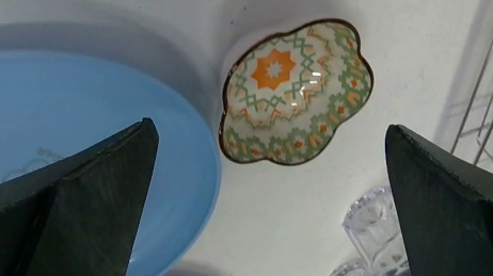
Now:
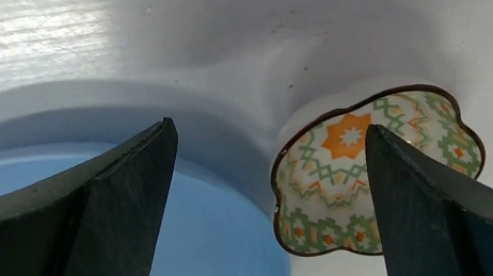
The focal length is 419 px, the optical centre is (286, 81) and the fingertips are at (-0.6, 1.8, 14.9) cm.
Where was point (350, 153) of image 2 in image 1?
[271, 85]
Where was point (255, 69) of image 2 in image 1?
[207, 4]
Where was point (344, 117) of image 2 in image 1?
[271, 52]
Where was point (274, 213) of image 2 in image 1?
[220, 122]
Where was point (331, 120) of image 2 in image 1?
[261, 53]
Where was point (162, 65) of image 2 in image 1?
out of view
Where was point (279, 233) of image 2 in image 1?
[222, 141]
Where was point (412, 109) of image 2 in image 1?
[322, 48]
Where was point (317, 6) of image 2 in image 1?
out of view
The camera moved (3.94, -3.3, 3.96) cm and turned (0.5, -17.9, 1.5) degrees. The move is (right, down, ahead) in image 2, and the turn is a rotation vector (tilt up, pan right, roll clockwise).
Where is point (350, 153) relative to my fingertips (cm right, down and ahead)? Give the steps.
In image 1: (271, 85)
Lens distortion: small
With the camera's turn undone = (271, 85) rotated by (-0.5, 17.9, -1.5) degrees = (405, 88)
Disparity in y = 88 − 153 = -65 px
Pixels from centre = 88 − 81 = 7 px
Depth = (focal length × move down − pixels from centre × move ahead) / disparity = (419 × (-3.3) − 7 × 3.96) / (-65) = (-1382.7 − 27.72) / (-65) = -1410.42 / (-65) = 21.7 cm
Right of the camera = (x − centre x) × depth / focal length = (350 − 286) × 21.7 / 419 = 3.3 cm
Down from the camera = (y − centre y) × depth / focal length = (153 − 81) × 21.7 / 419 = 3.7 cm
From the fingertips = (right, down, depth) − fingertips = (3.3, 3.7, 21.7) − (-0.6, 1.8, 14.9) = (3.9, 1.9, 6.8) cm
Between the fingers? no
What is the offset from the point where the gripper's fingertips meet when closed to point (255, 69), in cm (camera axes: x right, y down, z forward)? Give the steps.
In image 1: (207, 4)
Lens distortion: small
With the camera's turn undone = (207, 4) rotated by (-0.5, 17.9, -1.5) degrees = (337, 9)
Disparity in x = 337 − 255 = 82 px
Pixels from centre = 337 − 286 = 51 px
Depth = (focal length × move right − pixels from centre × move ahead) / disparity = (419 × 3.94 − 51 × 3.96) / 82 = (1650.86 − 201.96) / 82 = 1448.9 / 82 = 17.7 cm
Right of the camera = (x − centre x) × depth / focal length = (255 − 286) × 17.7 / 419 = -1.3 cm
Down from the camera = (y − centre y) × depth / focal length = (69 − 81) × 17.7 / 419 = -0.5 cm
From the fingertips = (right, down, depth) − fingertips = (-1.3, -0.5, 17.7) − (-0.6, 1.8, 14.9) = (-0.7, -2.3, 2.8) cm
Between the fingers? no
